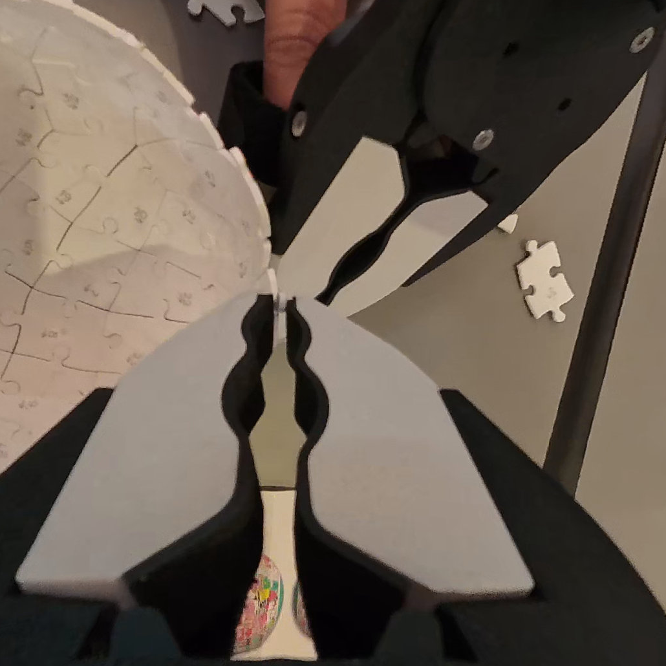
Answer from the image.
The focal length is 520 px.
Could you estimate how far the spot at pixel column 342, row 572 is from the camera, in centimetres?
I'd estimate 6.8 cm.
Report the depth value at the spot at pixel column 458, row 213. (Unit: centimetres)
That's 16.8 cm.
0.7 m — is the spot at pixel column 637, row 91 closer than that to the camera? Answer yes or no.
Yes.
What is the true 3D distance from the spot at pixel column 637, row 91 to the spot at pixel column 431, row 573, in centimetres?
It comes to 30.8 cm.
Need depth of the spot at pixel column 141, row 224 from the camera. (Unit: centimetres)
Estimated at 16.9 cm.
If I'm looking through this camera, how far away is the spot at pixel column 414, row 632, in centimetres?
Approximately 5.9 cm.
